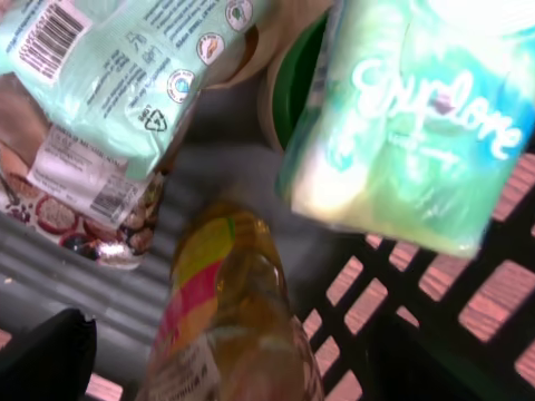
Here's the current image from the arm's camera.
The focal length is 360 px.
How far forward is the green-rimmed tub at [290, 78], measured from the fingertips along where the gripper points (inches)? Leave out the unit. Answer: 1.9
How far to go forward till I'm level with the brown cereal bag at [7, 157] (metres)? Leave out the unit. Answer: 0.097
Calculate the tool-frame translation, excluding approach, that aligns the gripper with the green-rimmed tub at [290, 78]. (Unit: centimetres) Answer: 2.3 to the right, 5.7 up
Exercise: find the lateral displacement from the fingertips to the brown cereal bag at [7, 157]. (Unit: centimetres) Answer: 10.3 to the left
